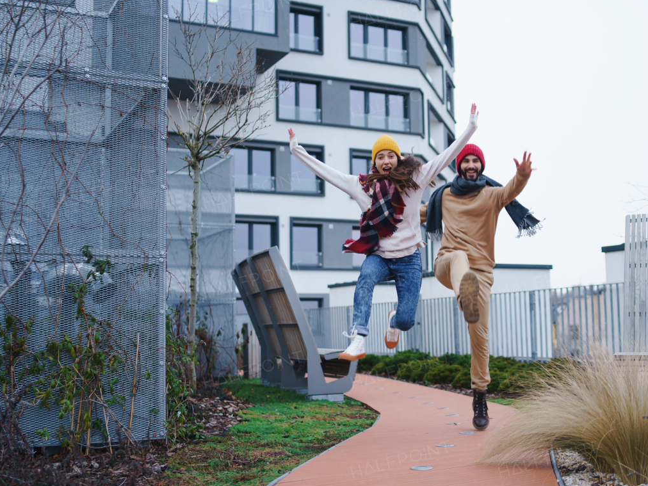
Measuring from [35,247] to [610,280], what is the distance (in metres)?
12.4

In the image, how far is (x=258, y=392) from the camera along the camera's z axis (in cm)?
810

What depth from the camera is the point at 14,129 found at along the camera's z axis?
4.31 meters

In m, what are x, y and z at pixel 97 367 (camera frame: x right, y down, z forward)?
(-1.51, 0.83, 4.23)

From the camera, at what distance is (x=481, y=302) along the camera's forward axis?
5046mm

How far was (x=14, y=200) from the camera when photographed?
4.23 meters

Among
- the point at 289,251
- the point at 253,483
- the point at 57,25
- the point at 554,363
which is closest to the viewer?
the point at 253,483

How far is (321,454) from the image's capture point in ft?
14.0

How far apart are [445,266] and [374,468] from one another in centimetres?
171

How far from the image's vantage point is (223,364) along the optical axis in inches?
370

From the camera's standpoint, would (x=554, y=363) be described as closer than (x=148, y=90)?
No

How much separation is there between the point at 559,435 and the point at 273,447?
2.08 metres

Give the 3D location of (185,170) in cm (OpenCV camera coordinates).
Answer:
(-227, -120, 1039)

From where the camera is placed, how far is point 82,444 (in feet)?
13.6

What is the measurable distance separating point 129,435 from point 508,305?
377 inches

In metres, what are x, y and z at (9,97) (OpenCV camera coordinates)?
(-2.13, -0.99, 4.35)

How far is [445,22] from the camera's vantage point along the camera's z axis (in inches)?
1329

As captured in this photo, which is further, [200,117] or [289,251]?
[289,251]

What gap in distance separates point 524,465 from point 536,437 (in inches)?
11.1

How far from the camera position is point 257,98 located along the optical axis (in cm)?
793

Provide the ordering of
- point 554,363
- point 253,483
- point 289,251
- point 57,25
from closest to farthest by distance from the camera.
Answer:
point 253,483
point 57,25
point 554,363
point 289,251

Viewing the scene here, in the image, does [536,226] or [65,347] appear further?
[536,226]

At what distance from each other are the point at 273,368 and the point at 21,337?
17.4 feet
